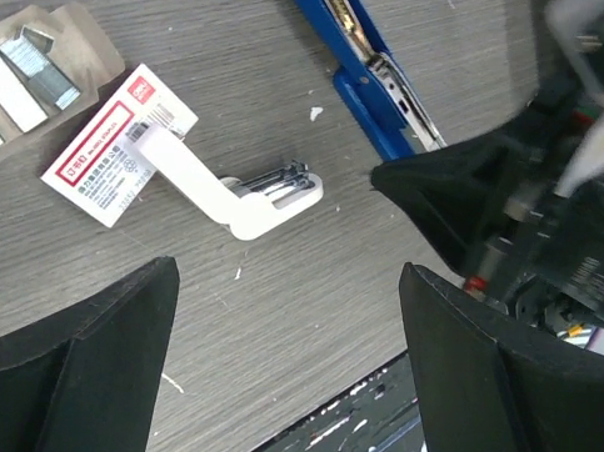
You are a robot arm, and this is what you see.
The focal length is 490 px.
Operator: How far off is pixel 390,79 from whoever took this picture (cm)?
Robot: That's 29.3 centimetres.
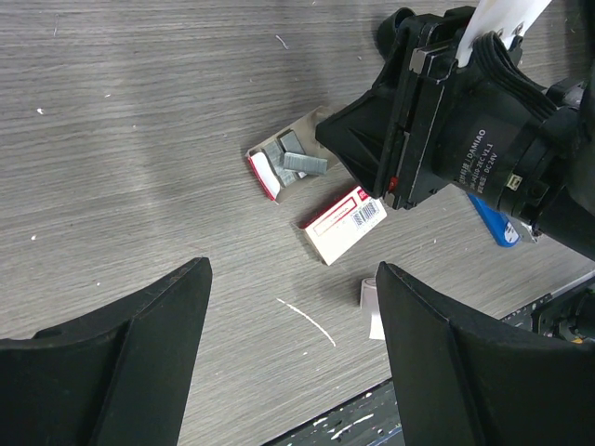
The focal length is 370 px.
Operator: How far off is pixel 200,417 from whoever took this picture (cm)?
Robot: That's 28.0 centimetres.
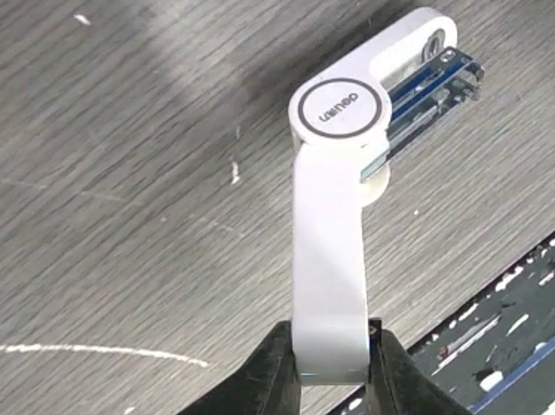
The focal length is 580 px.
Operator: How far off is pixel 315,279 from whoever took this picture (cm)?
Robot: That's 12.0 centimetres.
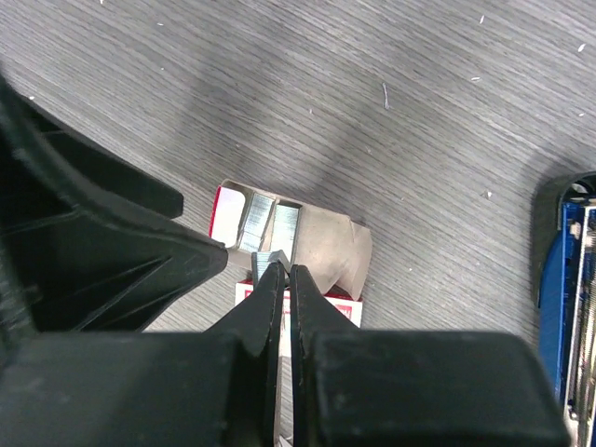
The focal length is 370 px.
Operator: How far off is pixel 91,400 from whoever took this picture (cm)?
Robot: That's 3.0 centimetres.
